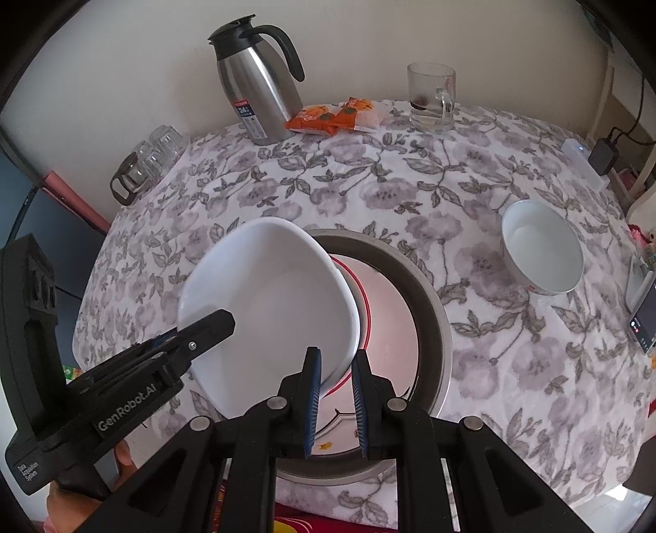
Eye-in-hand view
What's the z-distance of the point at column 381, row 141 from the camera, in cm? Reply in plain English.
The point at column 381, row 141 appears at a camera distance of 35.8 cm.
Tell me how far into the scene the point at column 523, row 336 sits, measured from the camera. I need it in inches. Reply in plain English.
The z-distance from the camera to the point at column 523, row 336 is 8.3 in.
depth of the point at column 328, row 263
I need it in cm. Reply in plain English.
The estimated depth of the point at column 328, row 263 from the camera is 13.0 cm.
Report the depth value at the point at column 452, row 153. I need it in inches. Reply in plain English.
The range from the camera to the point at column 452, row 153 is 12.5 in.
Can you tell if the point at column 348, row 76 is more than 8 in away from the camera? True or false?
True
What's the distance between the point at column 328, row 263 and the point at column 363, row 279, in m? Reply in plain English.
Straight-line distance, the point at column 328, row 263 to the point at column 363, row 279: 0.094 m.
